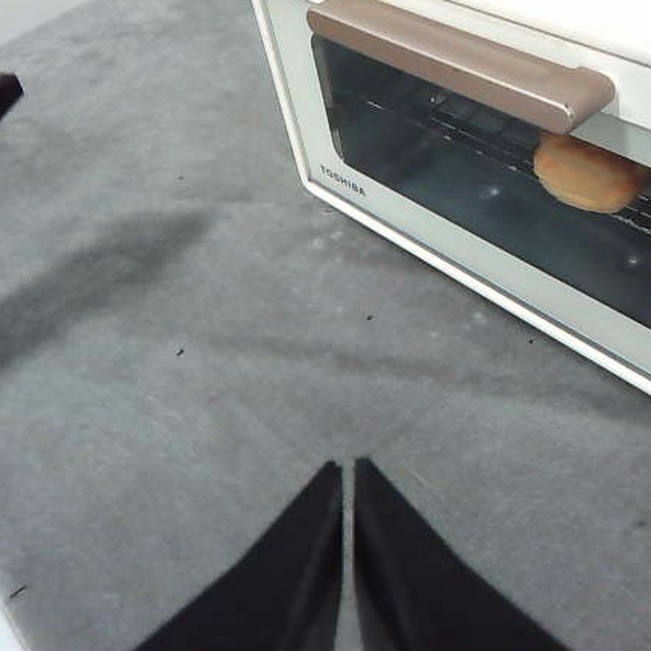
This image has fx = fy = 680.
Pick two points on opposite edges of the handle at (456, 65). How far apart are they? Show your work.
Physical size ~ 2.4 cm
Endpoints: (448, 89), (468, 33)
Apparent size = sqrt((468 - 448)**2 + (89 - 33)**2) = 59 px
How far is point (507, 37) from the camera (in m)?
0.259
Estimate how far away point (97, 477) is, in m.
0.391
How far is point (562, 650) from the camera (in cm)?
6.9
